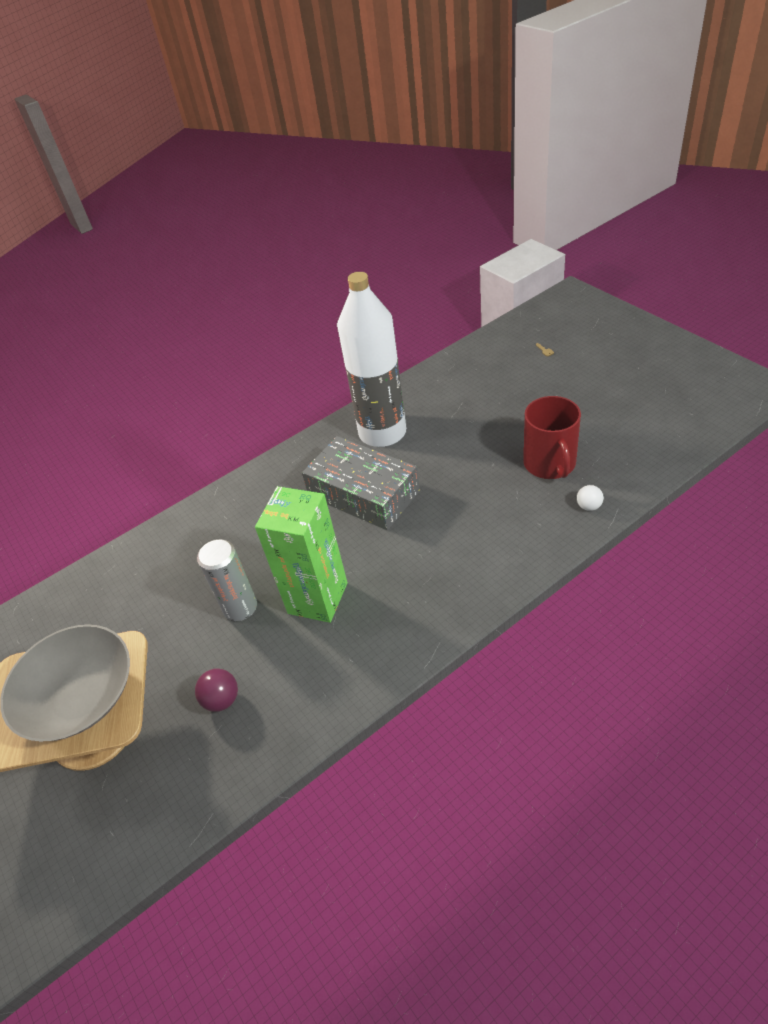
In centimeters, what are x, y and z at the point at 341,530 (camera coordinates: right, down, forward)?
(-6.9, 3.0, 120.5)

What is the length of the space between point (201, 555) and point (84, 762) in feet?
1.010

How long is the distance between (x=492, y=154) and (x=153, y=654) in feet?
12.104

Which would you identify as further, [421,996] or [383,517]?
[421,996]

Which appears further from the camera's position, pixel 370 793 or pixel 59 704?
pixel 370 793

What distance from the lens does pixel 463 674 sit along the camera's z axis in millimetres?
1919

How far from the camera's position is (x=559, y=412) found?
4.010ft

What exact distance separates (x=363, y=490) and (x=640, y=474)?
45.2 cm

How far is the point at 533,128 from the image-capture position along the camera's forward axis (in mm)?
2887

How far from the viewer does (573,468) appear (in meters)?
1.232

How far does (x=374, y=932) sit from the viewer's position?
1545 mm

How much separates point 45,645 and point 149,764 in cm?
20.5

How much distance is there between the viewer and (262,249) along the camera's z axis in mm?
3568

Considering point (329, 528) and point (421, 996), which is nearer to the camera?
point (329, 528)

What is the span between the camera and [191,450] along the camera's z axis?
264.1 cm

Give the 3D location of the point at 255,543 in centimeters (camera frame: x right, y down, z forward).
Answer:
(-20.9, 5.1, 120.8)

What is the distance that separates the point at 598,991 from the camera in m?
1.430
